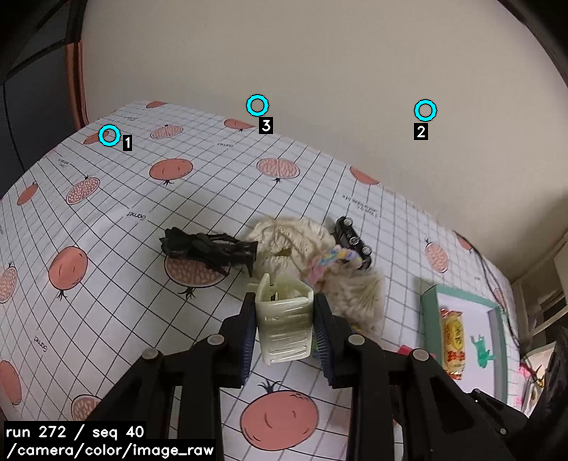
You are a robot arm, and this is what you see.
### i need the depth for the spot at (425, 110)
29.7cm from the camera.

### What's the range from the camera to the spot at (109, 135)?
Roughly 32.5cm.

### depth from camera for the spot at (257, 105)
Roughly 41.1cm from the viewpoint.

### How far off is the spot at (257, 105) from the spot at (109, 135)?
roughly 34.6cm

